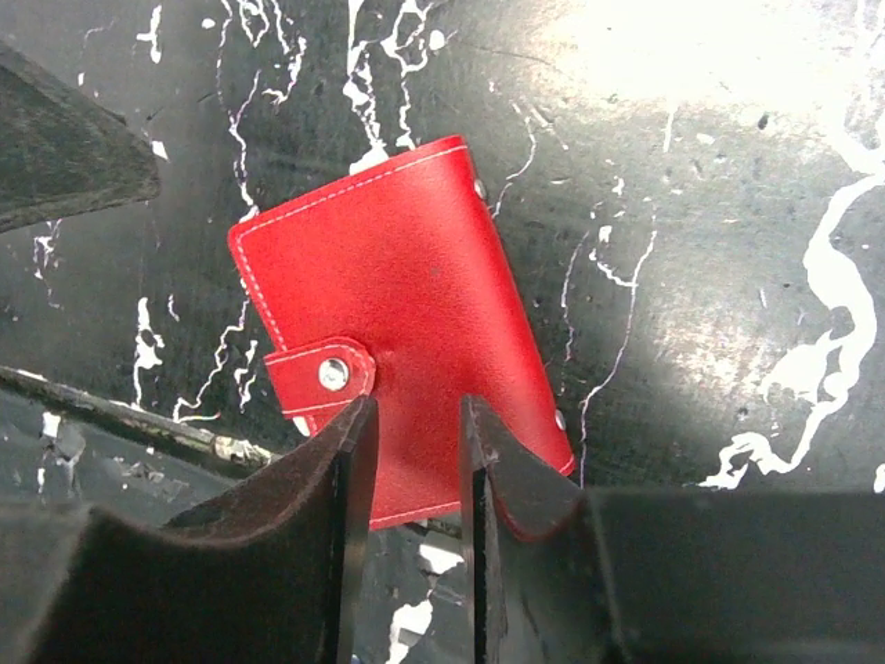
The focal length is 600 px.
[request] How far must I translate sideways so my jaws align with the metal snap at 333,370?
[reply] 0.025 metres left
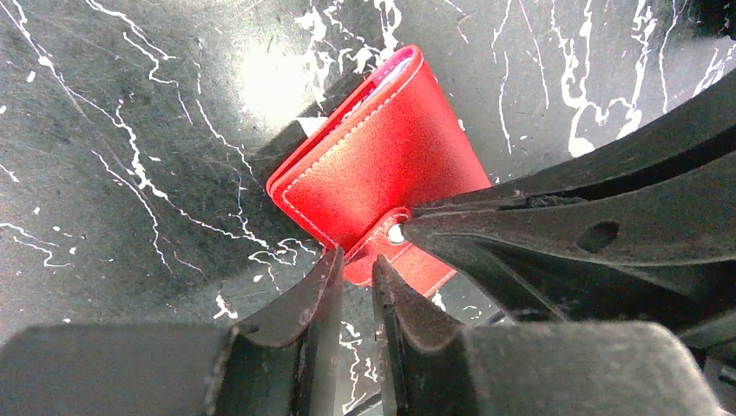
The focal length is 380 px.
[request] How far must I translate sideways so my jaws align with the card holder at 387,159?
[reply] 0.012 metres right
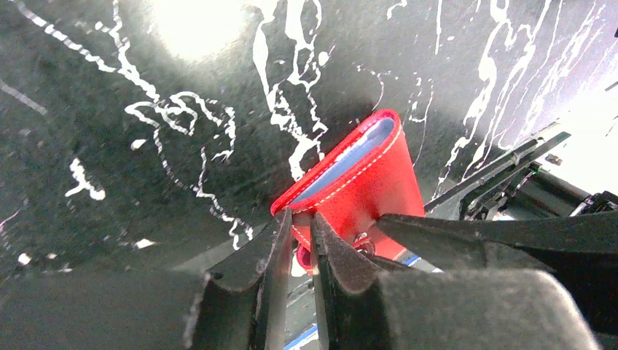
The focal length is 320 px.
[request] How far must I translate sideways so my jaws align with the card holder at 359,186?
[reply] 0.029 metres right
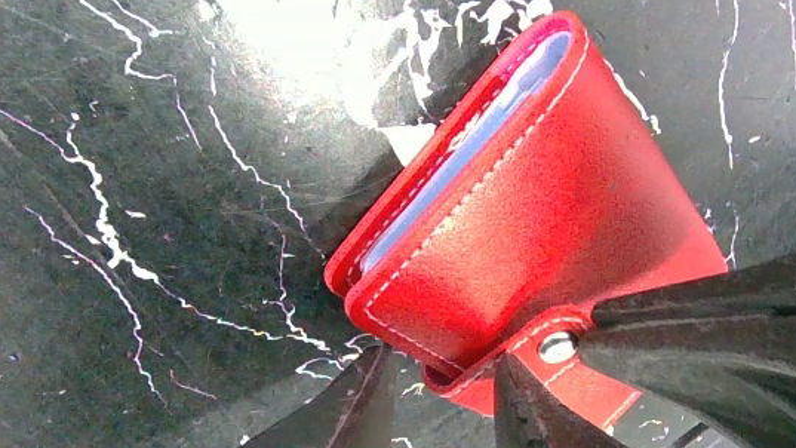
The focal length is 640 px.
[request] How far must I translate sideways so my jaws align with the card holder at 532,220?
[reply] 0.020 metres right
